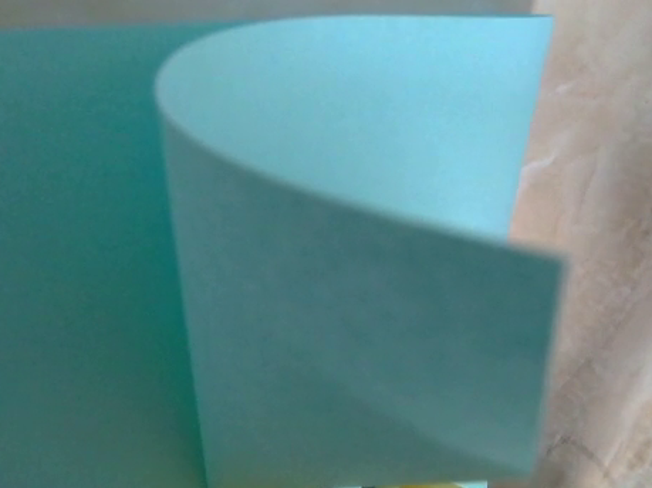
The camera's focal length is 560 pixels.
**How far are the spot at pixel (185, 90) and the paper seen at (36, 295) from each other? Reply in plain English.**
Close to 2.3 cm.

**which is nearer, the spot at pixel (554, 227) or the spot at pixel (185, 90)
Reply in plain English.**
The nearer one is the spot at pixel (185, 90).

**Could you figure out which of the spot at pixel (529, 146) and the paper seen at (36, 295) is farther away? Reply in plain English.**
The more distant is the spot at pixel (529, 146).

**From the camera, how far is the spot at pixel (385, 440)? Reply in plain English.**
Depth: 6.9 cm.

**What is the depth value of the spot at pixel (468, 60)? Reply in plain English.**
Somewhere near 7.2 cm.

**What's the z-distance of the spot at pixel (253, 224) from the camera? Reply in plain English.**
Around 5.8 cm.

